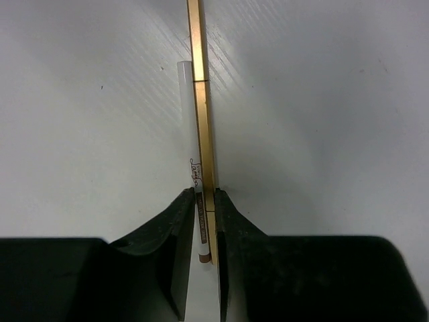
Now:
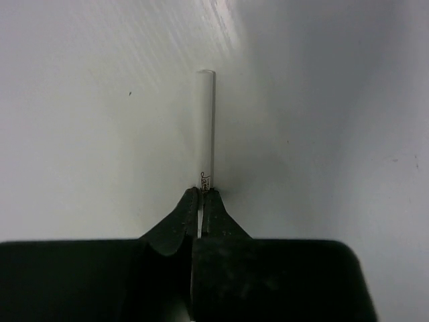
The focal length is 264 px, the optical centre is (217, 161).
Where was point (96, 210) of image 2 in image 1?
[104, 214]
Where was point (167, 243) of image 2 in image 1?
on the gripper
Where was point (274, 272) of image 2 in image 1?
on the gripper
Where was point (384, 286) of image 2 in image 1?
[416, 215]
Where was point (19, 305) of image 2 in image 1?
on the gripper
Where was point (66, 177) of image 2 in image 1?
[70, 186]
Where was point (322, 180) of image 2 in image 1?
[300, 110]
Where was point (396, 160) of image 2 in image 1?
[362, 65]
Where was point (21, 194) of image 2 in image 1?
[36, 217]
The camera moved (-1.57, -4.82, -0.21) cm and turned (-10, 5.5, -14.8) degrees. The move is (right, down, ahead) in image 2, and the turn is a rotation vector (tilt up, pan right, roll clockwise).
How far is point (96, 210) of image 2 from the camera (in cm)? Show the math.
Same point in image 1: (104, 214)
Lens distortion: small
With the camera's turn undone = (104, 214) rotated by (10, -5.5, 14.8) degrees = (70, 134)
Disparity in y = 134 - 210 = -76 px
Pixels from centre = 134 - 161 = -27 px
Depth = (focal length * move down - pixels from centre * move ahead) / disparity = (264 * (-4.82) - (-27) * (-0.21)) / (-76) = (-1272.48 - 5.67) / (-76) = -1278.15 / (-76) = 16.8 cm
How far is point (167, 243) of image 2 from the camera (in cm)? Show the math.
Same point in image 1: it moves with the camera, so can't triangulate
Depth ≈ 7.4 cm
